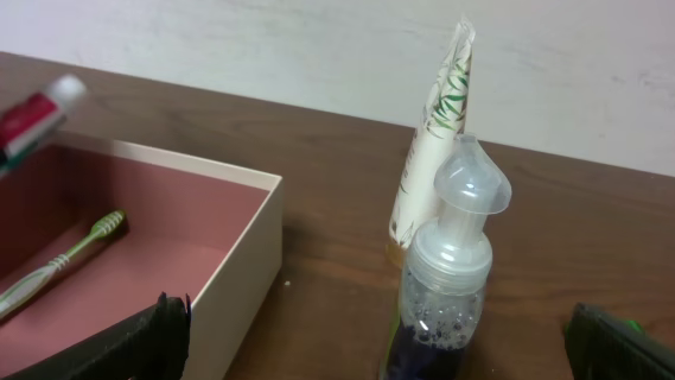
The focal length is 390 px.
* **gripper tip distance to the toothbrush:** 29 centimeters
